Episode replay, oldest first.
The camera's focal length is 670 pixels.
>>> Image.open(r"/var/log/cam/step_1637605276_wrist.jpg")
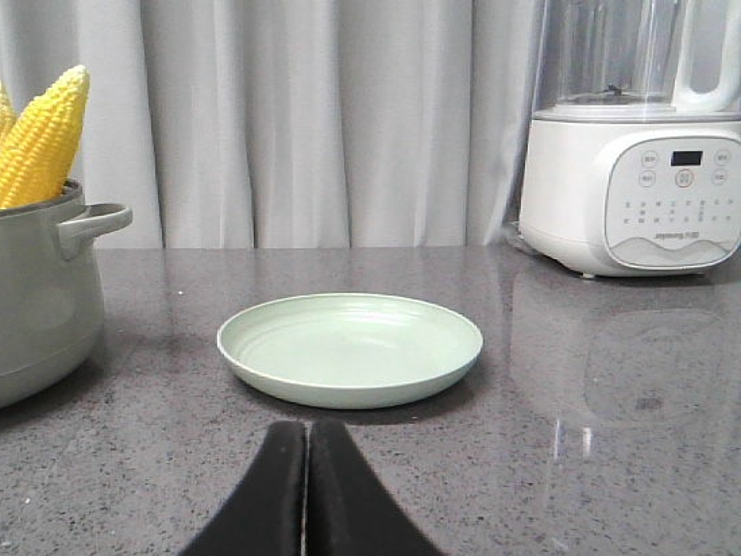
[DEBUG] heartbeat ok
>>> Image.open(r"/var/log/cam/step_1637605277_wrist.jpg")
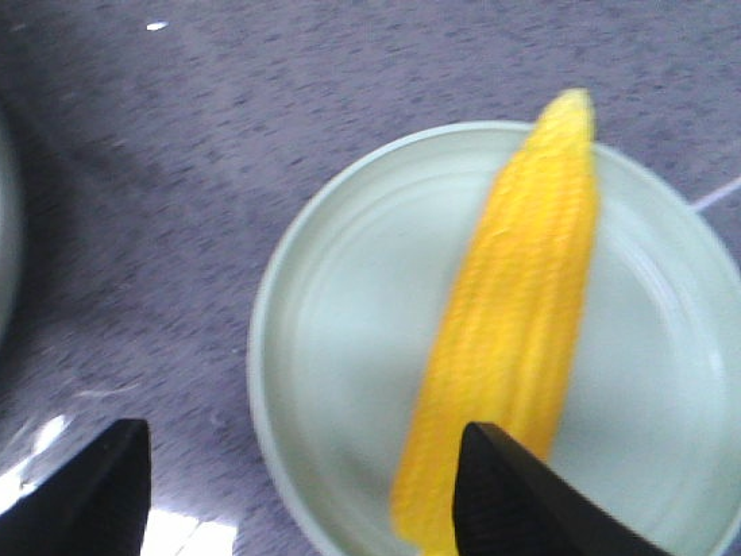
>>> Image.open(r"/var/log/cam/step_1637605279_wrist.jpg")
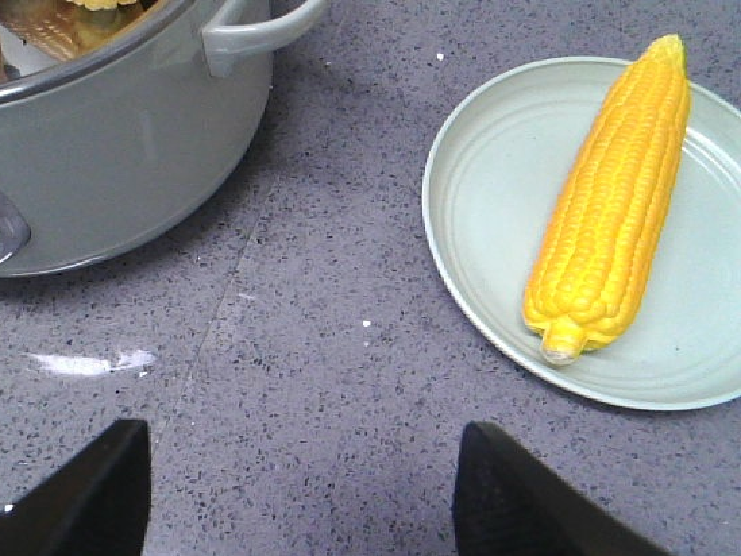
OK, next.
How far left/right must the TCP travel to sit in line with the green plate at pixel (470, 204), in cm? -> 8.8cm to the right
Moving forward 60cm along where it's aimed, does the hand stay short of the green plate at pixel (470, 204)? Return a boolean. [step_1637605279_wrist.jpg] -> False
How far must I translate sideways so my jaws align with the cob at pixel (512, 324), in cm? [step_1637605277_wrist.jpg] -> 7.1cm to the right
